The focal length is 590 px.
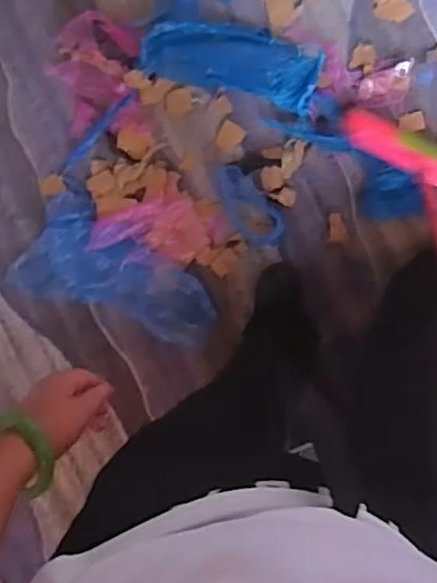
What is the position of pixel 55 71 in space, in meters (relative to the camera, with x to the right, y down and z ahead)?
(-0.326, -0.453, 1.207)

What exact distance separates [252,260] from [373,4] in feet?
1.879

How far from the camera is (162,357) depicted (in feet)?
4.591

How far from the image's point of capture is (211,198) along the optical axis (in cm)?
121.1

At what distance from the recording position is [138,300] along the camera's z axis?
50.93 inches

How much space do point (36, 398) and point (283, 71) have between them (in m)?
0.798

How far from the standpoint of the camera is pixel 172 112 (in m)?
1.219

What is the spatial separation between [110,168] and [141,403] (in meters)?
0.534

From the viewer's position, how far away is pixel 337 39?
43.39 inches

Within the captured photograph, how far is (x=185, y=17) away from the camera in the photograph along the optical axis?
3.773 feet

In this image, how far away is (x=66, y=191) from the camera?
127.7cm

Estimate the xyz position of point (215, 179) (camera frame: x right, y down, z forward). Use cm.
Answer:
(-0.3, -23.5, 120.2)

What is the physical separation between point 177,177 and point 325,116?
334 millimetres

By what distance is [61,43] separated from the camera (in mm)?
1199

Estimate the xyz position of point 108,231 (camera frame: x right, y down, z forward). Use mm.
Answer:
(-221, -134, 1260)

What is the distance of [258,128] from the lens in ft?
3.842
